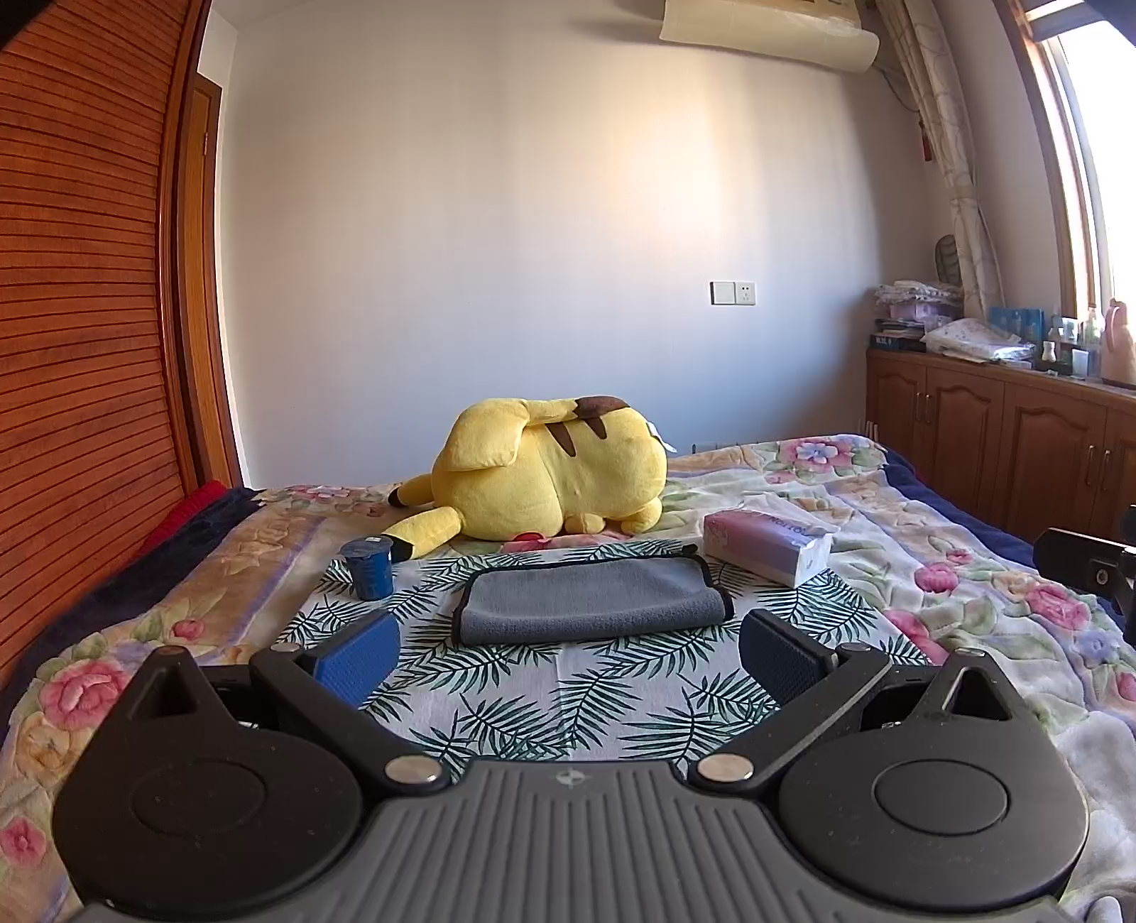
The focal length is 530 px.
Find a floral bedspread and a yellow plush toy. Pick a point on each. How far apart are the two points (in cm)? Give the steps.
Floral bedspread: pixel (909, 562), depth ≈ 64.8 cm
Yellow plush toy: pixel (518, 466), depth ≈ 80.8 cm
Gap across the image ≈ 58.6 cm
Depth gap = 80.8 - 64.8 = 16.0 cm
Straight-line distance = sqrt(gap across the image^2 + depth gap^2) = sqrt(58.6^2 + 16.0^2) = 60.7 cm
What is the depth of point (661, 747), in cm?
36.5
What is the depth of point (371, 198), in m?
1.554
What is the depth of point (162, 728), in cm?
5.6
